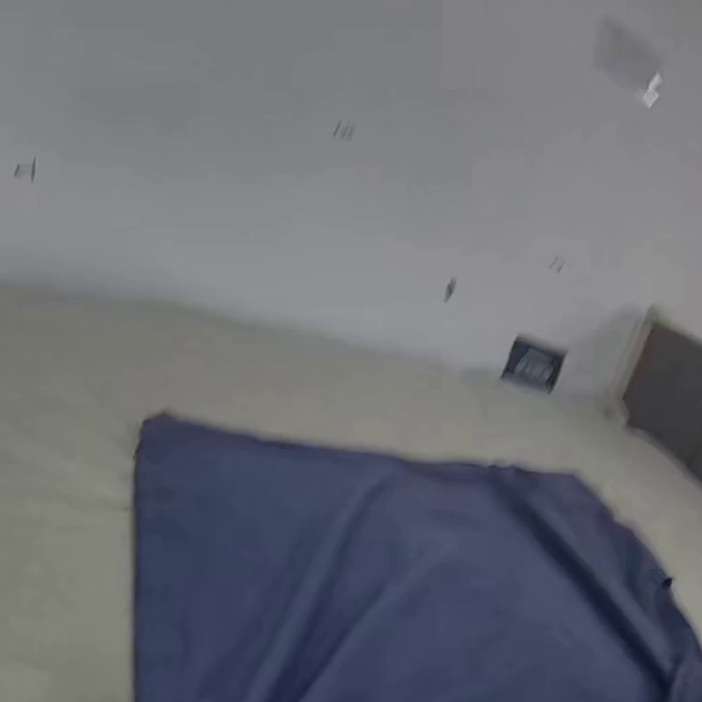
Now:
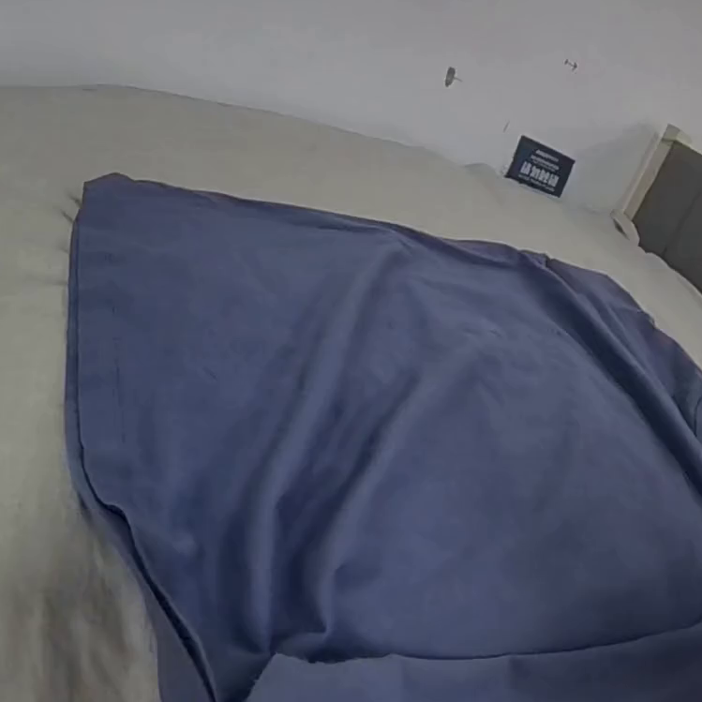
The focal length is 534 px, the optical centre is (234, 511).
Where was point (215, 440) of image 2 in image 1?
[229, 638]
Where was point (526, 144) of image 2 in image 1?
[519, 345]
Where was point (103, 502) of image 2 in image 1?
[147, 683]
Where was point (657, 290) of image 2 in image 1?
[632, 473]
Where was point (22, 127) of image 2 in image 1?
[88, 346]
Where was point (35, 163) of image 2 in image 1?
[101, 389]
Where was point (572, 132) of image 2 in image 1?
[563, 324]
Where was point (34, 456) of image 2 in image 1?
[108, 639]
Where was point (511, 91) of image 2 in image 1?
[504, 292]
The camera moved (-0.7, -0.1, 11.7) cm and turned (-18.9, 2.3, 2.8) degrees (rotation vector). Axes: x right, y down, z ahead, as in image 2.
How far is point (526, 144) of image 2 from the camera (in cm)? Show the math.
Same point in image 1: (519, 345)
Lens distortion: too large to triangulate
Estimated depth ≈ 90.6 cm
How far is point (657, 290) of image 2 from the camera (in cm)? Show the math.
Same point in image 1: (632, 473)
Lens distortion: too large to triangulate
Estimated depth ≈ 67.0 cm
